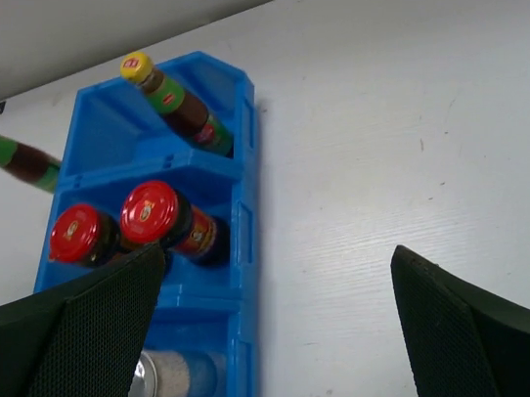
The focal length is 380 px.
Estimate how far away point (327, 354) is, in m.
0.410
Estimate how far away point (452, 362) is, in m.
0.093
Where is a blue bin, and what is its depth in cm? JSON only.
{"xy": [119, 148], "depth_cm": 58.7}
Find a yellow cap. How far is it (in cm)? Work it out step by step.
Location: (137, 66)
Edge pixels: (125, 78), (147, 55)
Size in the image = √((147 − 125)² + (78 − 55)²) = 32 px
Physical size ≈ 3.2 cm
Distance from the camera = focal length × physical size / size in the image = 380 × 3.2 / 32 = 38.0 cm
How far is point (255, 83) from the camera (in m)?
0.581
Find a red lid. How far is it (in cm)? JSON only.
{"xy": [150, 211], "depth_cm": 37.9}
